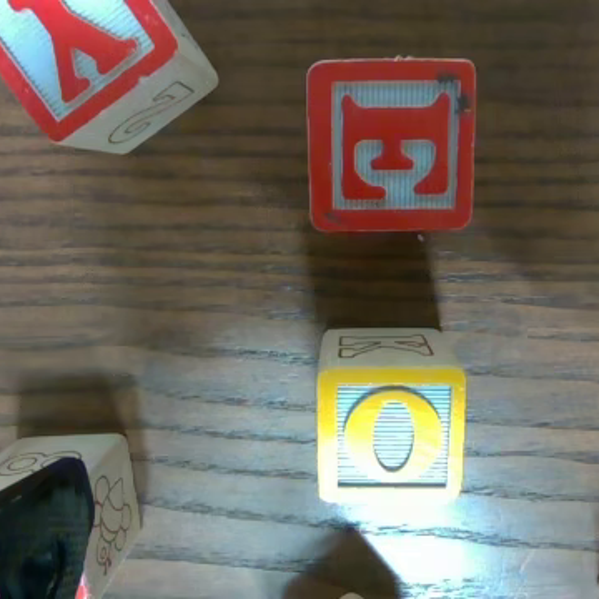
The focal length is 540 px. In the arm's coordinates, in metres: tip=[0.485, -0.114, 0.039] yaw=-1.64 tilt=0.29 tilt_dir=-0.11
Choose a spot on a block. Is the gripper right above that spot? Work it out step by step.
Block: pixel (102, 65)
Where the gripper would land: (338, 462)
Error right in the image ≈ -0.043 m
Error up in the image ≈ 0.074 m
Image right, in the arm's axes = (cos(yaw), sin(yaw)) = (cos(-1.64), sin(-1.64)) = (-0.069, -0.998)
Image up, in the arm's axes = (-sin(yaw), cos(yaw)) = (0.998, -0.069)
Move = error right × image right + error up × image up = -0.043 × (-0.069, -0.998) + 0.074 × (0.998, -0.069) = (0.077, 0.038) m
Target = tip + move = (0.485, -0.114) + (0.077, 0.038) = (0.562, -0.076) m
Distance to move = √(0.077² + 0.038²) = 0.086 m
Lined up (within 0.02 m)? 0.086 ≥ 0.02, so no
